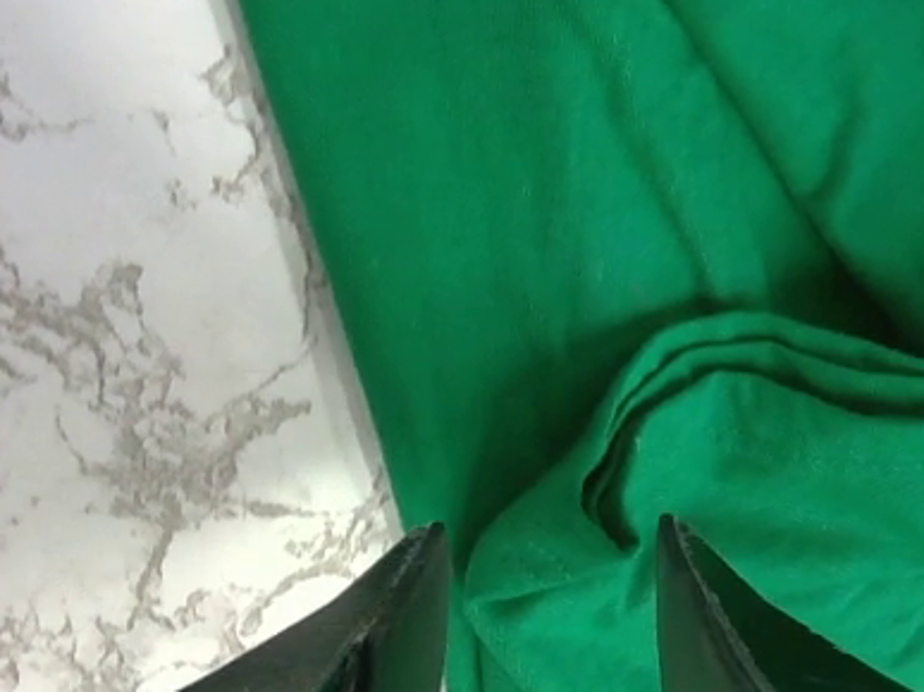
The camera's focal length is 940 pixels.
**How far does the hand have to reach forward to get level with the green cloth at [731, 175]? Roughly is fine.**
Around 6 centimetres to go.

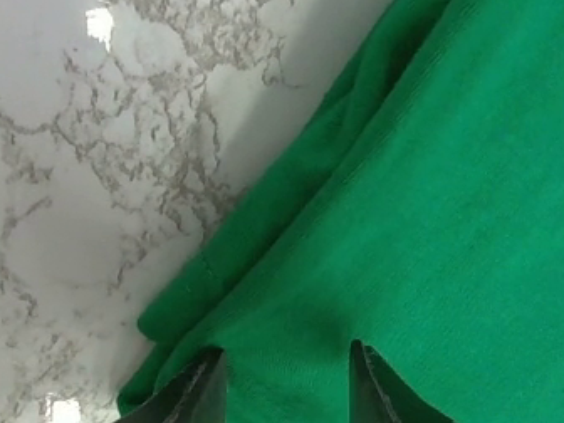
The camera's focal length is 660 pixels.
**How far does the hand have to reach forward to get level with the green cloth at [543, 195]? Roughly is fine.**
Around 4 centimetres to go.

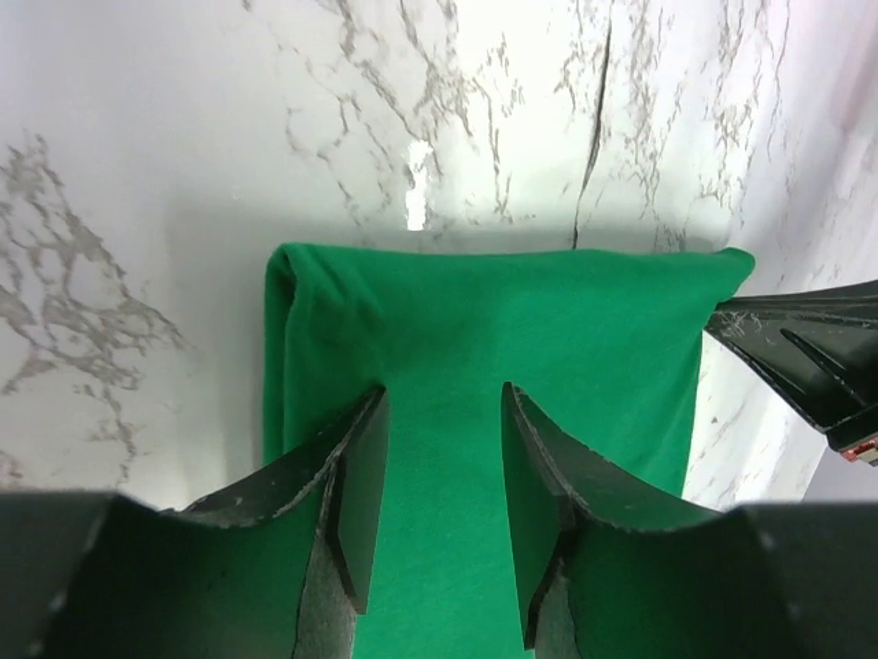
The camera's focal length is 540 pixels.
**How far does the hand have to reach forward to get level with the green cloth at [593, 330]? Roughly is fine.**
Around 5 centimetres to go.

